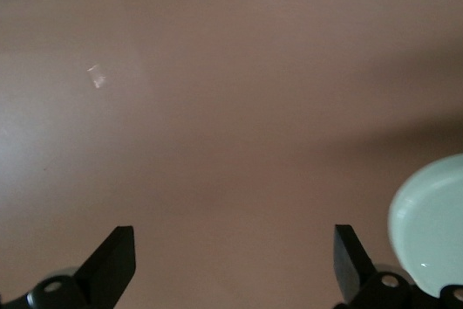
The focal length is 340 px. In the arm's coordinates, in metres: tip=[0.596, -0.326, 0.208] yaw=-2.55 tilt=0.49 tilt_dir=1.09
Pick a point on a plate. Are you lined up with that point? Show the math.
Plate: pixel (460, 214)
Where the gripper would land: (332, 105)
Error right in the picture: about 0.127 m
Error up in the picture: about -0.084 m
Picture right, in the arm's axes = (cos(yaw), sin(yaw)) = (cos(-2.55), sin(-2.55)) = (-0.830, -0.558)
Picture up, in the arm's axes = (-sin(yaw), cos(yaw)) = (0.558, -0.830)
Move = error right * picture right + error up * picture up = 0.127 * (-0.830, -0.558) + (-0.084) * (0.558, -0.830) = (-0.152, -0.001) m
New position = tip + move = (0.596, -0.326) + (-0.152, -0.001) = (0.444, -0.327) m
Distance to move = sqrt((-0.152)^2 + (-0.001)^2) = 0.152 m
Lined up (within 0.02 m)? 0.152 >= 0.02, so no
